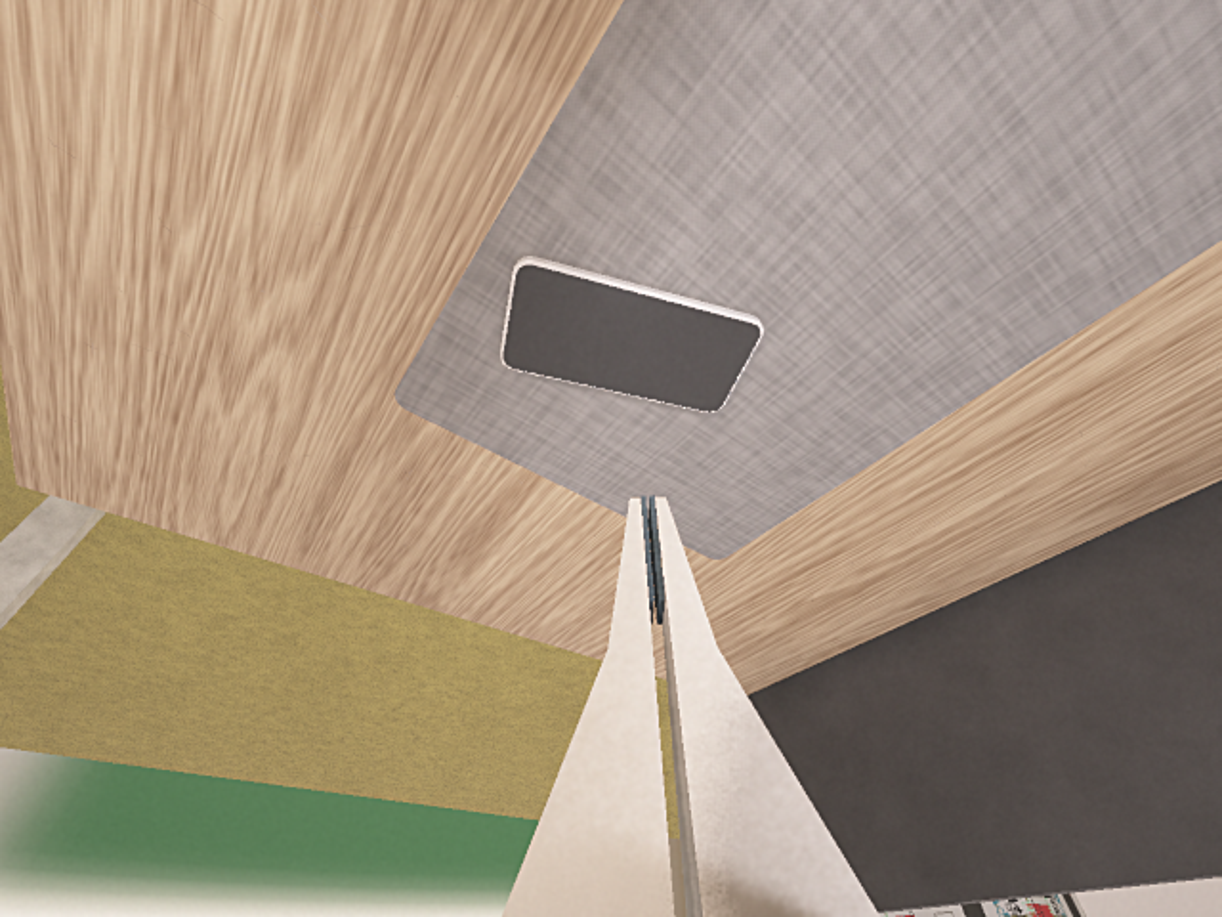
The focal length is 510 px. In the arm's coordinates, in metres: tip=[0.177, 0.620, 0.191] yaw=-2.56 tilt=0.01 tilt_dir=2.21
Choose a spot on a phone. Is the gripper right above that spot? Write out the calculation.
Phone: pixel (625, 337)
Going straight down, the gripper lands at: (626, 258)
Offset right in the image ≈ -0.001 m
Offset up in the image ≈ -0.046 m
Image right, in the arm's axes = (cos(yaw), sin(yaw)) = (cos(-2.56), sin(-2.56)) = (-0.836, -0.549)
Image up, in the arm's axes = (-sin(yaw), cos(yaw)) = (0.549, -0.836)
Move = offset right × image right + offset up × image up = -0.001 × (-0.836, -0.549) + (-0.046) × (0.549, -0.836) = (-0.024, 0.039) m
Target = tip + move = (0.177, 0.620) + (-0.024, 0.039) = (0.153, 0.659) m
Distance to move = √((-0.024)² + 0.039²) = 0.046 m
Lined up (within 0.02 m)? 0.046 ≥ 0.02, so no
